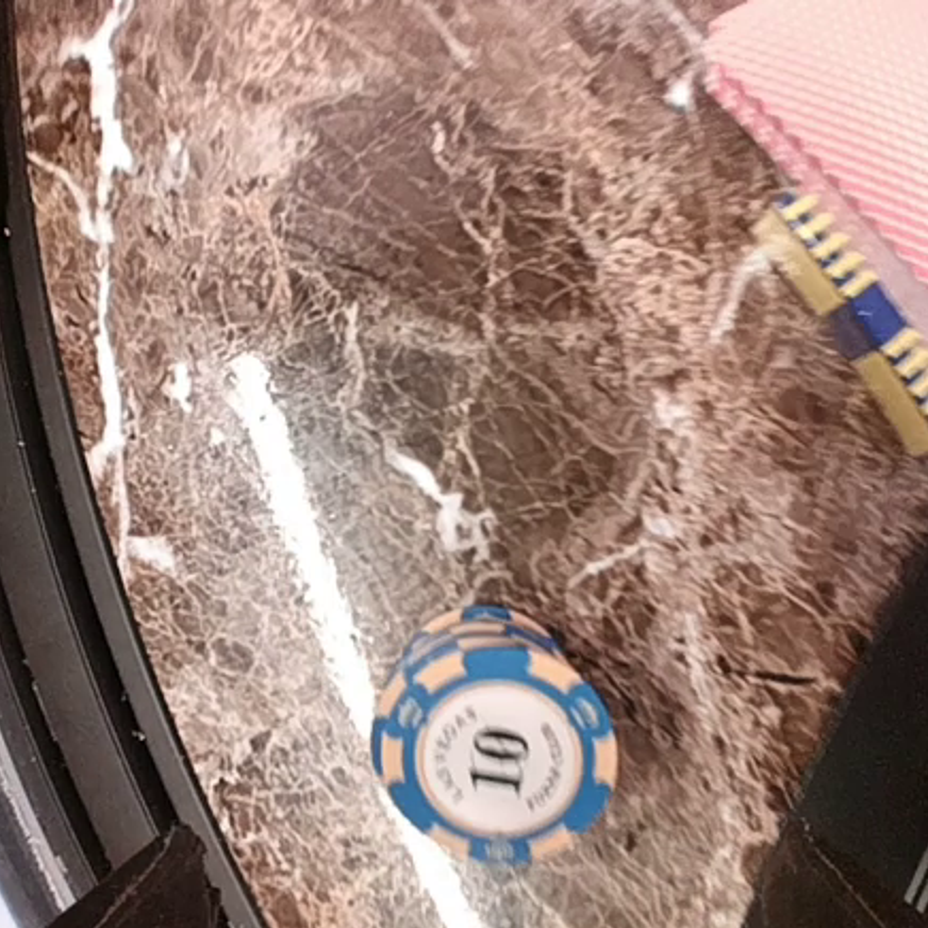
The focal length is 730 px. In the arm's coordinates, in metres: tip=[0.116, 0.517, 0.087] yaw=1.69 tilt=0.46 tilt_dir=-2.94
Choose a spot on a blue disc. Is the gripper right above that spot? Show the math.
Blue disc: pixel (494, 750)
Where the gripper would land: (495, 820)
Gap right in the image ≈ 0.000 m
Gap up in the image ≈ 0.013 m
Image right, in the arm's axes = (cos(yaw), sin(yaw)) = (cos(1.69), sin(1.69)) = (-0.119, 0.993)
Image up, in the arm's axes = (-sin(yaw), cos(yaw)) = (-0.993, -0.119)
Move = gap right * image right + gap up * image up = 0.000 * (-0.119, 0.993) + 0.013 * (-0.993, -0.119) = (-0.013, -0.002) m
Goal = tip + move = (0.116, 0.517) + (-0.013, -0.002) = (0.103, 0.515) m
Length of the move = sqrt((-0.013)^2 + (-0.002)^2) = 0.013 m
Lined up (within 0.02 m)? 0.013 < 0.02, so yes
